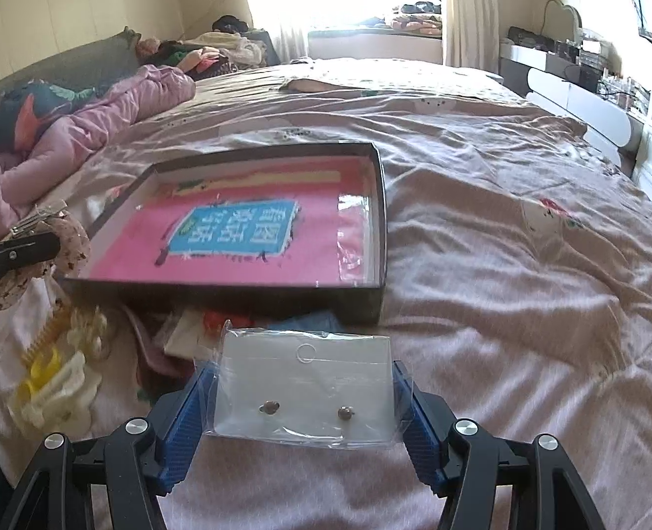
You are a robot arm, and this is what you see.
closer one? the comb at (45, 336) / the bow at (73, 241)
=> The bow
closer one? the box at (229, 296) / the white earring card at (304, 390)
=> The white earring card
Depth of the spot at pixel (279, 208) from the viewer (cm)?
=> 30.2 centimeters
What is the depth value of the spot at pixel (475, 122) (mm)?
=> 484 millimeters
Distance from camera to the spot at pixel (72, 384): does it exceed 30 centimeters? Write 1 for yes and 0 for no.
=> 0
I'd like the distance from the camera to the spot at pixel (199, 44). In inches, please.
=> 67.9 inches
